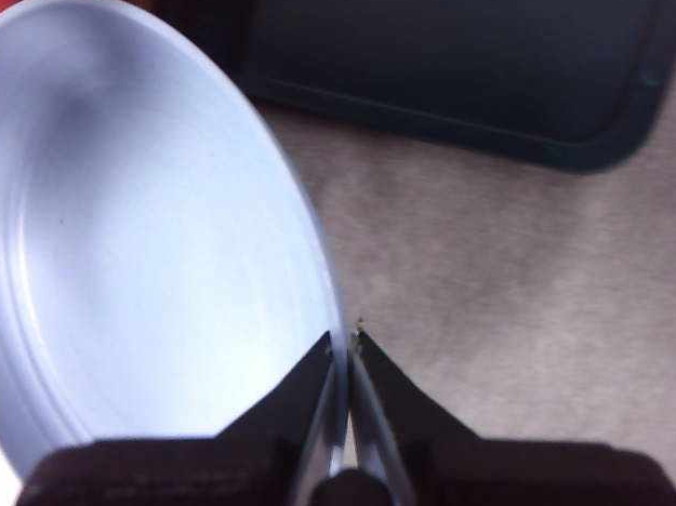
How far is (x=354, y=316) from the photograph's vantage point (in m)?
0.248

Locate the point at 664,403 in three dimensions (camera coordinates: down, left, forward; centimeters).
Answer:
(5.9, -12.7, 18.9)

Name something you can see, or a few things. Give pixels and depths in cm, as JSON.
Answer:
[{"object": "plate", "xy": [130, 241], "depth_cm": 17.5}]

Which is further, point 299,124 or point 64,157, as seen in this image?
point 299,124

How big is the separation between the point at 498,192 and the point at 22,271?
20.2 centimetres

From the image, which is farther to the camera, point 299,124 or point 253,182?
point 299,124

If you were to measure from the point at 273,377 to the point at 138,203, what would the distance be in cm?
7.6

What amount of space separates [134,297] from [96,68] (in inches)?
3.09

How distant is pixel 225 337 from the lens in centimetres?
16.3

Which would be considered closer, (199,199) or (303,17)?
(199,199)

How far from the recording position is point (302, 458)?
0.078m

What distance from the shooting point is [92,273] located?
0.187 metres

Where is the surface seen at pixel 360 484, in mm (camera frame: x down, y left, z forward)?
(33, -3, 70)

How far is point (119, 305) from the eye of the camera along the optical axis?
7.22 inches

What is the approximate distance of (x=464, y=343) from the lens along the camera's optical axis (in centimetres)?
22.3

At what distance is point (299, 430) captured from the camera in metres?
0.082

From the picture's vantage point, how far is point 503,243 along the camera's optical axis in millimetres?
214

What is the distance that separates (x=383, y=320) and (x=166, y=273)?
0.111 meters
